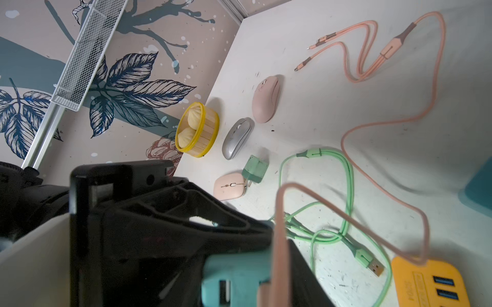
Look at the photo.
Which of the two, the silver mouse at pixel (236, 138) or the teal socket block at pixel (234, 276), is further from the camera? The silver mouse, by depth.
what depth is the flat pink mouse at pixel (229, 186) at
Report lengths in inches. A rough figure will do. Close to 16 inches.
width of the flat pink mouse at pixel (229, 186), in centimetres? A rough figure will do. Approximately 6 centimetres.
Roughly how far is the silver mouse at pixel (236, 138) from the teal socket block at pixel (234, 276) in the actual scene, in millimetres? I'd say 370 millimetres.
